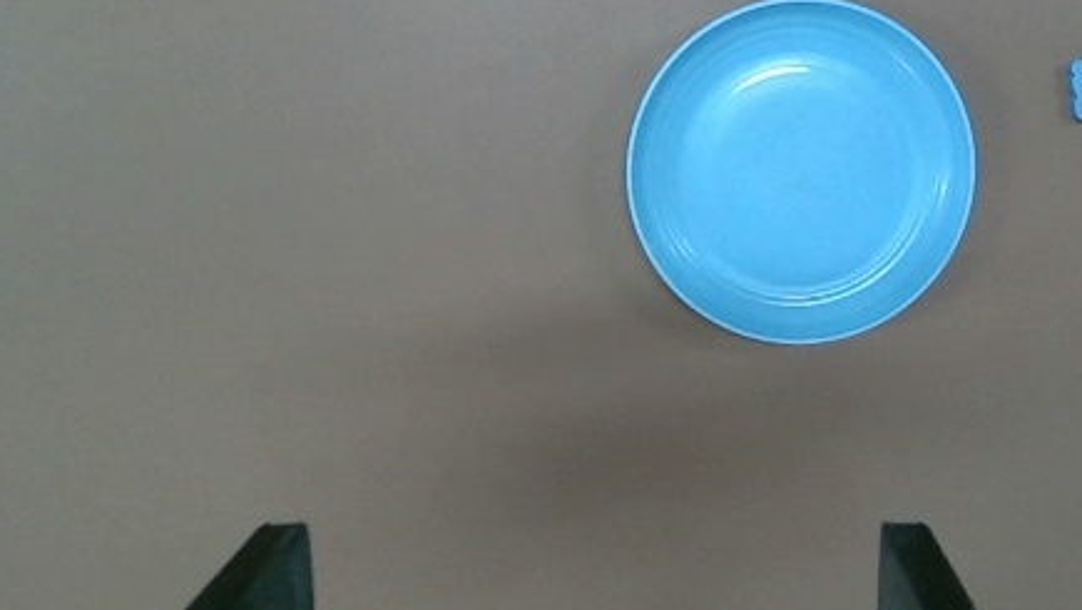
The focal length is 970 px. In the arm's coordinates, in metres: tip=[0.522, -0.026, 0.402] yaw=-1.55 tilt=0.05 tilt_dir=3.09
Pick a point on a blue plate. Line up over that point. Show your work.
Blue plate: pixel (804, 163)
Going straight down, the gripper lands at: (644, 195)
Gap right in the image ~ 0.093 m
Gap up in the image ~ 0.015 m
Image right, in the arm's axes = (cos(yaw), sin(yaw)) = (cos(-1.55), sin(-1.55)) = (0.021, -1.000)
Image up, in the arm's axes = (-sin(yaw), cos(yaw)) = (1.000, 0.021)
Move = gap right * image right + gap up * image up = 0.093 * (0.021, -1.000) + 0.015 * (1.000, 0.021) = (0.017, -0.093) m
New position = tip + move = (0.522, -0.026) + (0.017, -0.093) = (0.539, -0.119) m
Distance to move = sqrt(0.017**2 + (-0.093)**2) = 0.095 m
Lined up to begin with (within 0.02 m)? 0.095 >= 0.02, so no
